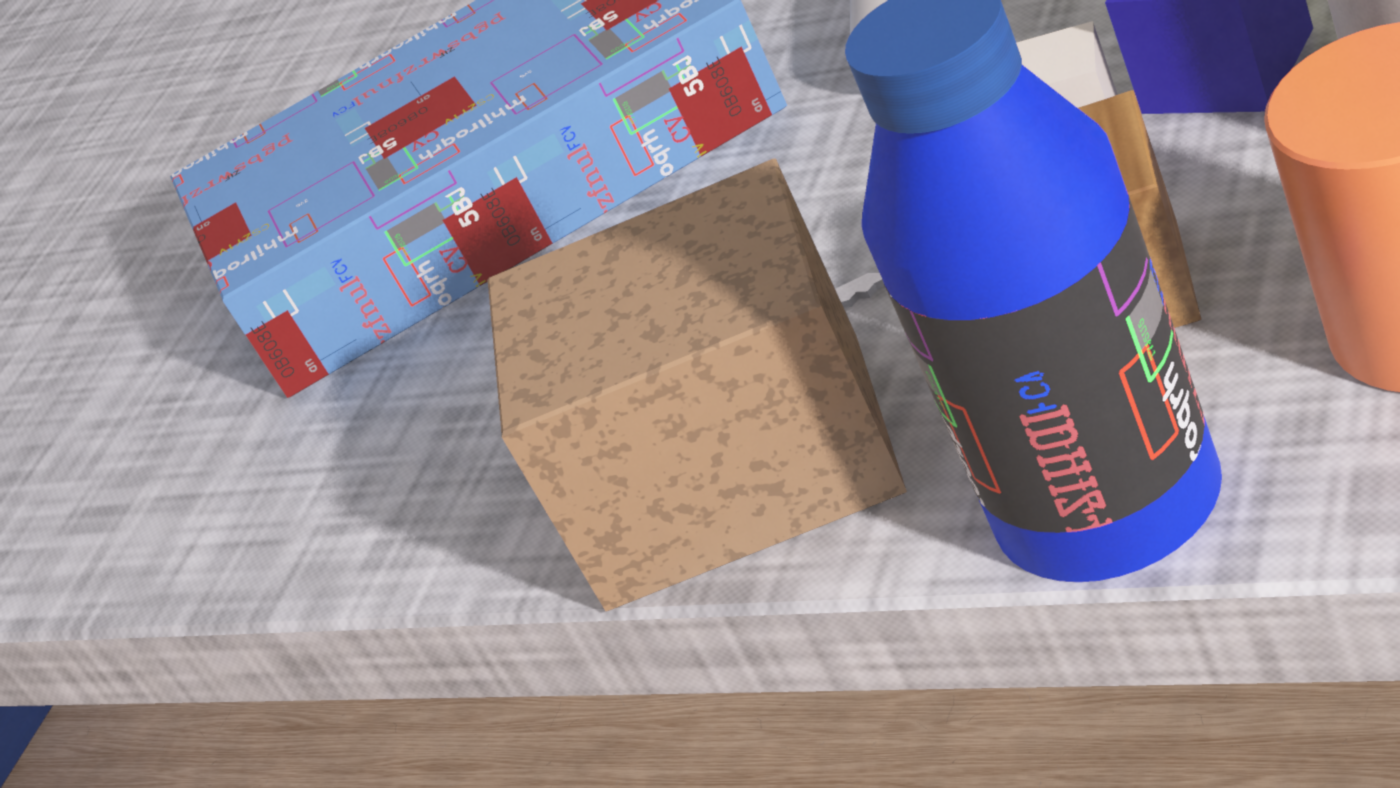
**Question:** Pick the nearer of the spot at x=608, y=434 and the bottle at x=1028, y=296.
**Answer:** The bottle at x=1028, y=296 is the nearer one.

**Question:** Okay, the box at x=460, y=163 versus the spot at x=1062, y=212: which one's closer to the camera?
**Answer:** Closer: the spot at x=1062, y=212

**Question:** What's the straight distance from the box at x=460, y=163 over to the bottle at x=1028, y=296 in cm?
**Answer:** I get 24.7 centimetres.

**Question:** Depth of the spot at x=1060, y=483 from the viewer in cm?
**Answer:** About 45.1 centimetres.

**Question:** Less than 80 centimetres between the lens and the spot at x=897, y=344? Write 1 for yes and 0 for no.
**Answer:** 1

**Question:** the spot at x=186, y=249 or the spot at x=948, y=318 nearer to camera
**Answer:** The spot at x=948, y=318 is nearer.

